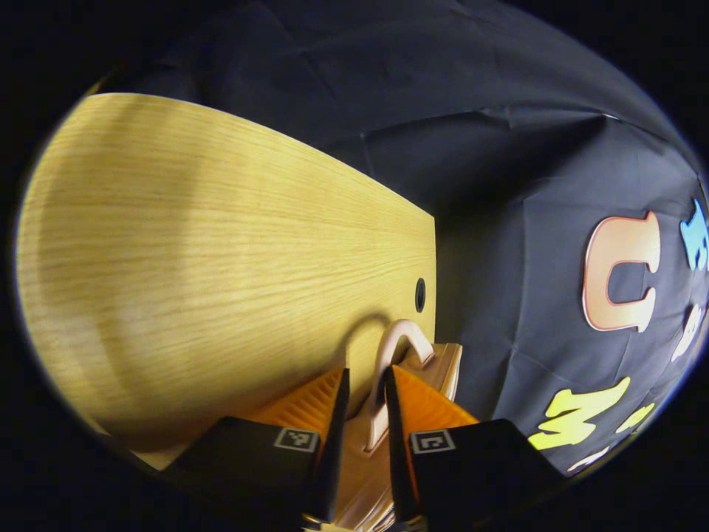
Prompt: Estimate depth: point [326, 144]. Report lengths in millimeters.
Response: 421 mm.

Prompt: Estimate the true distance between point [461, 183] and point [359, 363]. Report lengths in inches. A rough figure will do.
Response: 15 in.

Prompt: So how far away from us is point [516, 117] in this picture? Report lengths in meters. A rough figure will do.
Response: 0.26 m.

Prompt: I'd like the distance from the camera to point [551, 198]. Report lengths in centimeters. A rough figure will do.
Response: 30 cm.

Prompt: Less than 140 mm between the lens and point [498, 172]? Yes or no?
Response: No.

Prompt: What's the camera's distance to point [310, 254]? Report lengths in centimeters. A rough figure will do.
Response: 12 cm.

